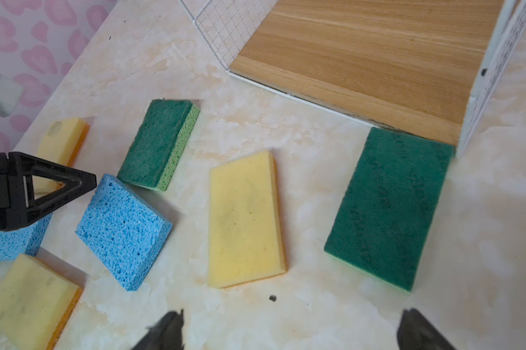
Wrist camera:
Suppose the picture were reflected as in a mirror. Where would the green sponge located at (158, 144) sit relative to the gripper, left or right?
right

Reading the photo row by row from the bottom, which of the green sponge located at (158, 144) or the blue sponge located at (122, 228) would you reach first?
the blue sponge

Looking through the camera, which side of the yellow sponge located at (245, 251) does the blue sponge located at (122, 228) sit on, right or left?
left

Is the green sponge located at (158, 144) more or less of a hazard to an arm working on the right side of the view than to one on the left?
less

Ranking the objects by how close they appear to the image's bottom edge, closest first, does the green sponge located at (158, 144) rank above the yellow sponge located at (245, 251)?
no

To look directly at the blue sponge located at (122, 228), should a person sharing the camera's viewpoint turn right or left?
left

